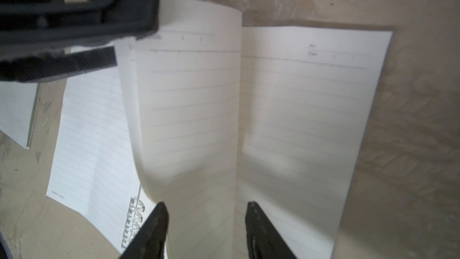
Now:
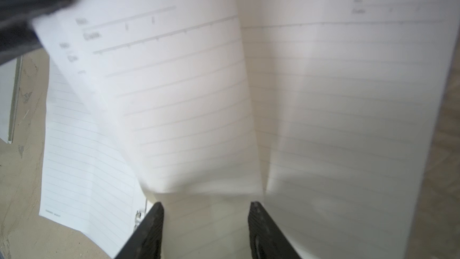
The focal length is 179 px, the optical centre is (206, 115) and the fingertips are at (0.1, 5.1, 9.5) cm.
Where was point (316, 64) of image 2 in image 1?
[283, 90]
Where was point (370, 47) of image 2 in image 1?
[318, 82]
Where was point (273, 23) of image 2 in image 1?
[251, 55]
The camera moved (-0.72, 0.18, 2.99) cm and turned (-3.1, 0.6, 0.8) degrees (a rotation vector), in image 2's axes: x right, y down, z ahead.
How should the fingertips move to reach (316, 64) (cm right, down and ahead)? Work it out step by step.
Match in image 1: (283, 90)
Lens distortion: small
With the camera's turn undone = (283, 90) rotated by (3.1, -0.6, -0.8) degrees = (281, 79)
Shift in x = 281 - 316 = -35 px
Pixels from centre = 281 - 206 = 75 px
Depth = (focal length · move right - pixels from centre · move ahead) / shift = (179 · (-0.72) - 75 · 2.99) / (-35) = (-128.88 - 224.25) / (-35) = -353.13 / (-35) = 10.1 cm
Right of the camera ≈ 6.2 cm
Down from the camera ≈ -2.7 cm
Offset = (right, down, depth) - fingertips = (6.2, -2.7, 10.1) - (0.1, 5.1, 9.5) = (6.1, -7.8, 0.6) cm
Between the fingers? no
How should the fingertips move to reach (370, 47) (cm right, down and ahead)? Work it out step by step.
Match in image 1: (318, 82)
Lens distortion: small
With the camera's turn undone = (318, 82) rotated by (3.1, -0.6, -0.8) degrees = (316, 71)
Shift in x = 316 - 370 = -54 px
Pixels from centre = 316 - 206 = 110 px
Depth = (focal length · move right - pixels from centre · move ahead) / shift = (179 · (-0.72) - 110 · 2.99) / (-54) = (-128.88 - 328.9) / (-54) = -457.78 / (-54) = 8.5 cm
Right of the camera ≈ 7.8 cm
Down from the camera ≈ -3.0 cm
Offset = (right, down, depth) - fingertips = (7.8, -3.0, 8.5) - (0.1, 5.1, 9.5) = (7.7, -8.1, -1.0) cm
Between the fingers? no
